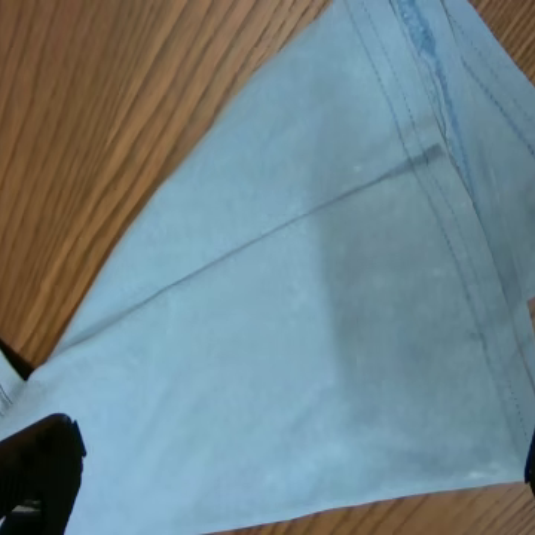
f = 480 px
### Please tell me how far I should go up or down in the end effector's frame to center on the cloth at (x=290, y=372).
You'd move 8.2 cm down.

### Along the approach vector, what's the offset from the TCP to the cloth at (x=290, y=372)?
13.1 cm or so.

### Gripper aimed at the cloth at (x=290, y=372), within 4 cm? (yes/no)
no

